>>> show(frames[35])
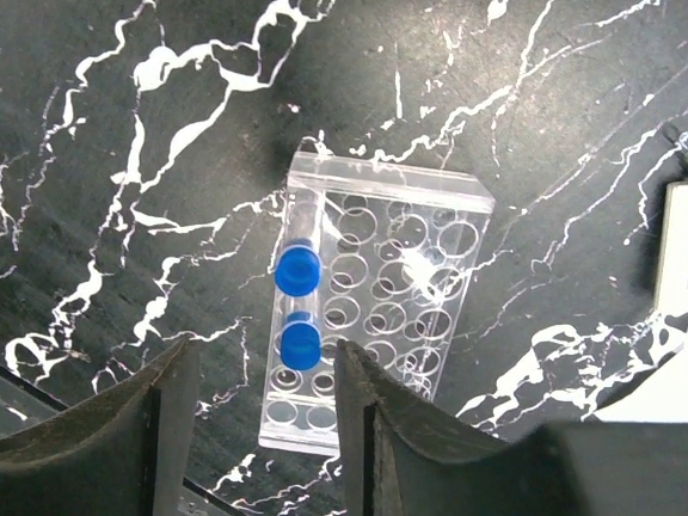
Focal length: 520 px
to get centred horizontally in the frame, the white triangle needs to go left.
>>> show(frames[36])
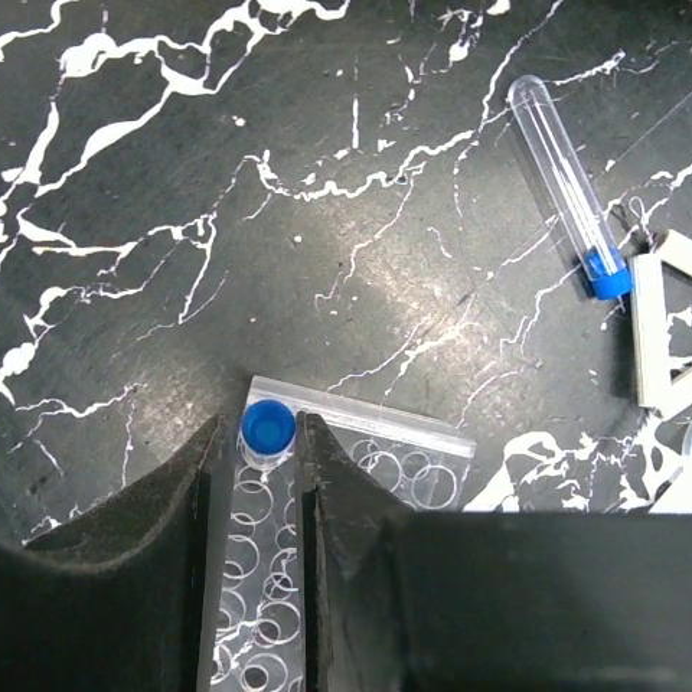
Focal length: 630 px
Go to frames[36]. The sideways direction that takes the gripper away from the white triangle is left.
